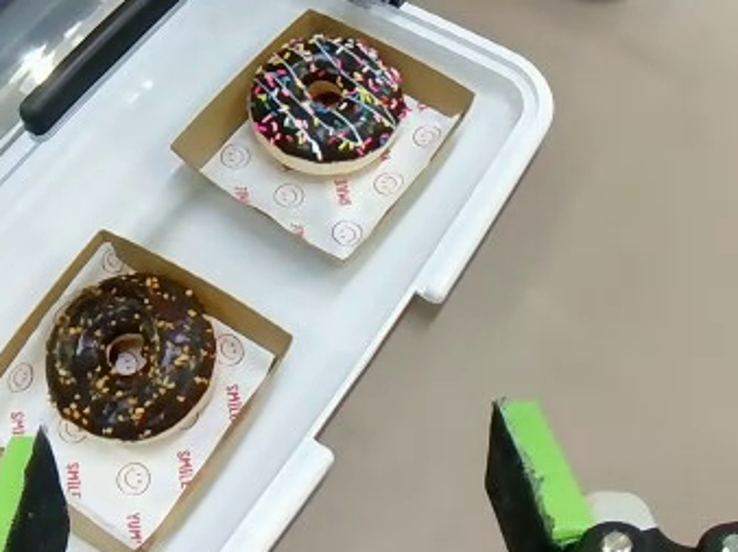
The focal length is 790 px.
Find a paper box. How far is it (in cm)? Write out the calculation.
Position in the image: (147, 483)
Edge pixels: (25, 318), (219, 460)
Span in the image = √((219 - 25)² + (460 - 318)²) = 240 px
Physical span ≈ 13.0 cm
Distance = focal length · physical span / span in the image = 790 · 13.0 / 240 = 42.8 cm
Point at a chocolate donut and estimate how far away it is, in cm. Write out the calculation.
Position in the image: (147, 315)
Edge pixels: (131, 276), (131, 439)
Span in the image = 439 - 276 = 163 px
Physical span ≈ 8.7 cm
Distance = focal length · physical span / span in the image = 790 · 8.7 / 163 = 42.2 cm
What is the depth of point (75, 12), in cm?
33.8
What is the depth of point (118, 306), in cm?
41.2
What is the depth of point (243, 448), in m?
0.401
